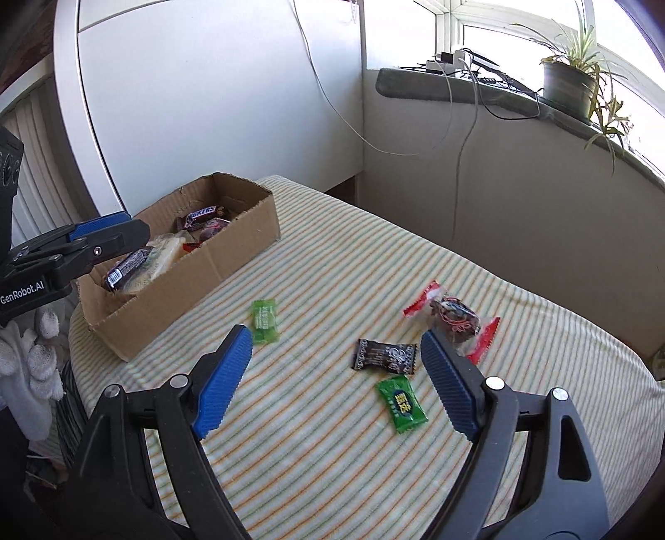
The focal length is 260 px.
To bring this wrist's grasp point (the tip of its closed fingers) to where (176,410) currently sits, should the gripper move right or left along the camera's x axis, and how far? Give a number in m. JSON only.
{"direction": "left", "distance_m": 0.046}

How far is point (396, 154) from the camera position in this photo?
577 mm

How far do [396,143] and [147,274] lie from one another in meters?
0.617

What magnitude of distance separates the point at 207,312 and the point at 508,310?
31.3 centimetres

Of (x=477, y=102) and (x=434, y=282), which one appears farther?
(x=477, y=102)

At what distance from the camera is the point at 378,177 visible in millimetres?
707

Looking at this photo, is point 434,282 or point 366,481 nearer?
point 366,481

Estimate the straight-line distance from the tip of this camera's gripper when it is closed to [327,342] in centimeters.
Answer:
9.1

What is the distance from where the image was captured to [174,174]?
0.342m

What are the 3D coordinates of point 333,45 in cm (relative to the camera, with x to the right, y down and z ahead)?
(0.0, -49.5, 42.9)

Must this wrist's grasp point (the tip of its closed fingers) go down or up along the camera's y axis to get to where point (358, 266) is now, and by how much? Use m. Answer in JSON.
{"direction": "up", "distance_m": 0.032}

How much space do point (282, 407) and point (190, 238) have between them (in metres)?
0.227

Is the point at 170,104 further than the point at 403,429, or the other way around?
the point at 170,104

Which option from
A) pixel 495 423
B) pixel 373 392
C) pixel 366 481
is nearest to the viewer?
pixel 495 423

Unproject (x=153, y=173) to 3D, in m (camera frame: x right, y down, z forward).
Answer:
(-0.282, -0.140, 0.312)

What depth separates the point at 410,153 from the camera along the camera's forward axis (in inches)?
23.26

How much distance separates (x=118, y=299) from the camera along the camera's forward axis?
204 mm

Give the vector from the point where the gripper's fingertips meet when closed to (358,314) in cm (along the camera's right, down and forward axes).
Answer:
(2.2, 1.2, 10.4)

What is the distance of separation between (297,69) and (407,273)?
0.454 metres

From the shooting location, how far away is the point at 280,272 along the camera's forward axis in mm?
277

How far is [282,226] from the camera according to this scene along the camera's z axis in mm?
340

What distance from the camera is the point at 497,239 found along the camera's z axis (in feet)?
1.748

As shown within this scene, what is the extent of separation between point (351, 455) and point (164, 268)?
0.247 m

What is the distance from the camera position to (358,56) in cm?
49.4

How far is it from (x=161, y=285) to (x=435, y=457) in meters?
0.268

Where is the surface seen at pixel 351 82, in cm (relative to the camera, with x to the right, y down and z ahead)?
(4.6, -45.4, 52.7)

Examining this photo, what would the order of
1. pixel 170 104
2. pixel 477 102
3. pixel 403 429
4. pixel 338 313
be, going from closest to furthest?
1. pixel 403 429
2. pixel 338 313
3. pixel 170 104
4. pixel 477 102
